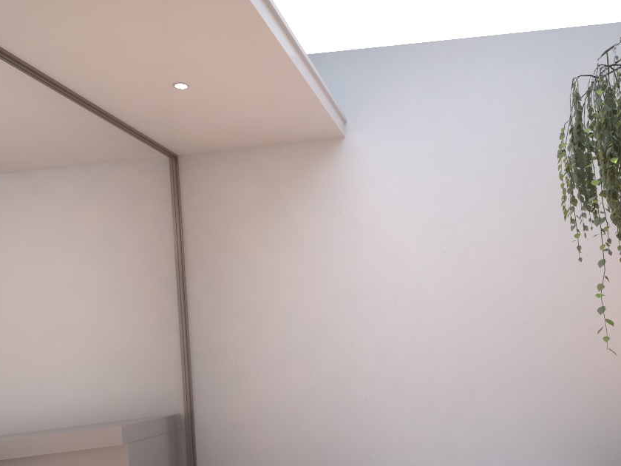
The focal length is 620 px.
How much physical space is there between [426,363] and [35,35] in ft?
8.49

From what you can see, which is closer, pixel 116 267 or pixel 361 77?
pixel 116 267

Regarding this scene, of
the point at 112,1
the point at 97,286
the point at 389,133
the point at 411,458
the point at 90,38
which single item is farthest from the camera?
the point at 389,133

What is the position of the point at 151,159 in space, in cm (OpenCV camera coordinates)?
(-93, -43, 436)

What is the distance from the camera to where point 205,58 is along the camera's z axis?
3.34 metres

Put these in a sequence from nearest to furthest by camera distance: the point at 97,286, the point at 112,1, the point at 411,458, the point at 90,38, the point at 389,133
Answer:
1. the point at 112,1
2. the point at 90,38
3. the point at 97,286
4. the point at 411,458
5. the point at 389,133

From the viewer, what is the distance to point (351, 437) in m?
4.03

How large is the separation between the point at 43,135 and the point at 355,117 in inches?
70.2

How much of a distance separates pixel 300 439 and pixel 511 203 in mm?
2051

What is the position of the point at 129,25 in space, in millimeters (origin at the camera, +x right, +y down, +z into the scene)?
(-726, -851, 3060)

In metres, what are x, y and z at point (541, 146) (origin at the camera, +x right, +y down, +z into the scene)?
(1.49, -0.61, 4.03)

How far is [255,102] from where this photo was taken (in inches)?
151

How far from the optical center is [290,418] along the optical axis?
4.16 meters

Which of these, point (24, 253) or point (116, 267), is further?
point (116, 267)

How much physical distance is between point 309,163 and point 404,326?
50.3 inches

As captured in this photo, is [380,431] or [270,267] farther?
[270,267]

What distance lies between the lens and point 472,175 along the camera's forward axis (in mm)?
4123

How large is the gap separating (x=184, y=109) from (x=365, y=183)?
1.14m

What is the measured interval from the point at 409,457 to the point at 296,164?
209 centimetres

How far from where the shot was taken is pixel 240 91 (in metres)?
3.70

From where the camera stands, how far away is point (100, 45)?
323 centimetres

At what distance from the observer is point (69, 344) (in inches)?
132

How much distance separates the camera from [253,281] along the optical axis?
4.39 meters
